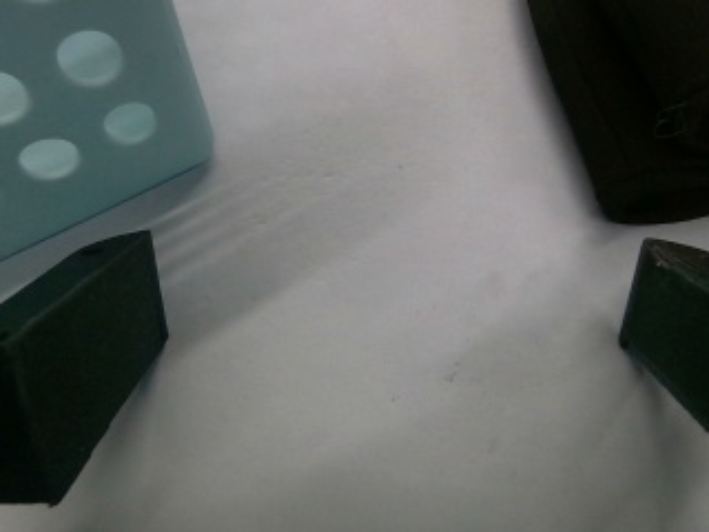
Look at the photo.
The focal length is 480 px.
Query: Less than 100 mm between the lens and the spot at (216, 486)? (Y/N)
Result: Y
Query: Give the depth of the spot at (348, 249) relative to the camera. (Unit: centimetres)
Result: The spot at (348, 249) sits about 10.4 cm away.
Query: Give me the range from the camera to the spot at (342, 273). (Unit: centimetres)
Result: Around 10.1 cm.
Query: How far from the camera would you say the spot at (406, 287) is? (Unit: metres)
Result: About 0.100 m from the camera.
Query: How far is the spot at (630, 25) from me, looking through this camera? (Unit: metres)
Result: Approximately 0.109 m.
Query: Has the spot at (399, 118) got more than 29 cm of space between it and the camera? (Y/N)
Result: N
